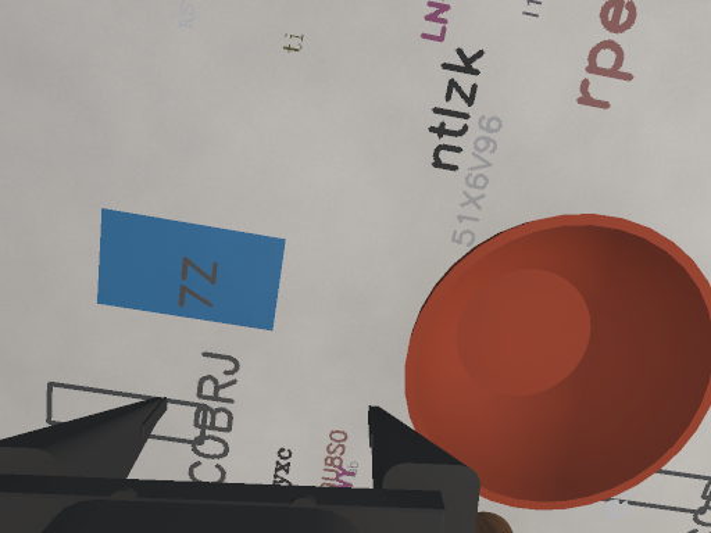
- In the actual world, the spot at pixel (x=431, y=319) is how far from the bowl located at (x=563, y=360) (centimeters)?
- 5.7cm
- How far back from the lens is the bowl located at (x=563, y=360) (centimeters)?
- 16.0cm
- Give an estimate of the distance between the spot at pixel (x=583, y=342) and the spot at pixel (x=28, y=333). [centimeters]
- 19.6cm
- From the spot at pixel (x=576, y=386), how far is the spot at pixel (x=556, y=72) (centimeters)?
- 10.7cm
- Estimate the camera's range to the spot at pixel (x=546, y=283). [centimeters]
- 15.4cm
